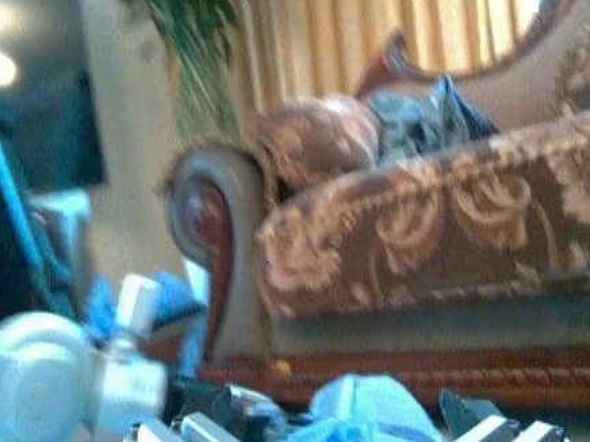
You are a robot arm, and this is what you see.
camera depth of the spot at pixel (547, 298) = 804 mm.
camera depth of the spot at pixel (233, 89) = 2941 mm.
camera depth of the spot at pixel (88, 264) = 2468 mm.
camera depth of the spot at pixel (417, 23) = 2423 mm.
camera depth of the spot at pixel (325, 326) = 1043 mm.
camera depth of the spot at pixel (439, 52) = 2369 mm.
